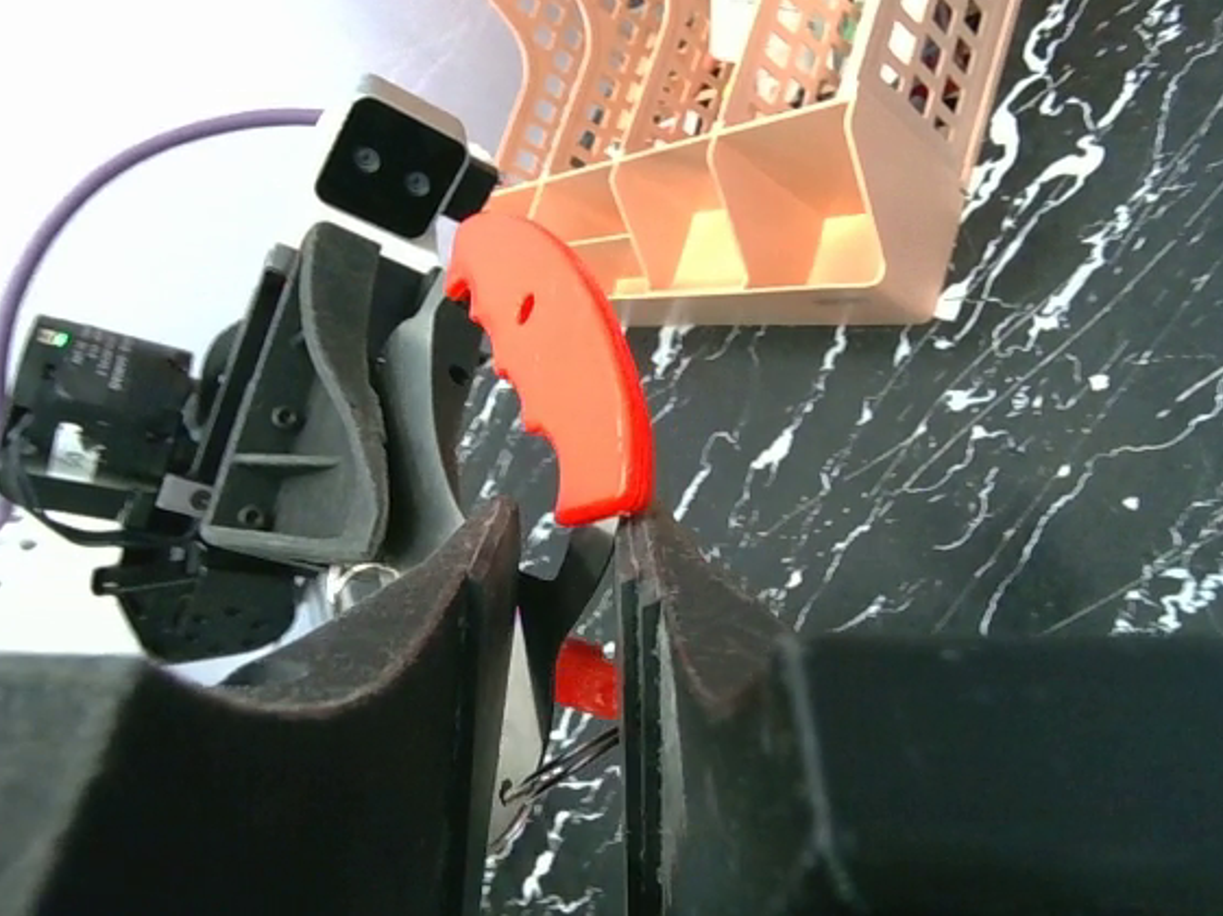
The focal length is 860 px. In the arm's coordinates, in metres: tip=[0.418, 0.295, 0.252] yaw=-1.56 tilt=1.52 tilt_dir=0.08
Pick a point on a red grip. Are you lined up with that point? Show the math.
Red grip: at (561, 350)
Going straight down, the gripper lands at: (567, 510)
Gap right in the image ≈ 0.001 m
Gap up in the image ≈ 0.032 m
Image right, in the arm's axes = (cos(yaw), sin(yaw)) = (cos(-1.56), sin(-1.56)) = (0.011, -1.000)
Image up, in the arm's axes = (-sin(yaw), cos(yaw)) = (1.000, 0.011)
Move = gap right * image right + gap up * image up = 0.001 * (0.011, -1.000) + 0.032 * (1.000, 0.011) = (0.032, -0.001) m
Goal = tip + move = (0.418, 0.295) + (0.032, -0.001) = (0.450, 0.294) m
Distance to move = sqrt(0.032^2 + (-0.001)^2) = 0.032 m
Lined up (within 0.02 m)? 0.032 >= 0.02, so no
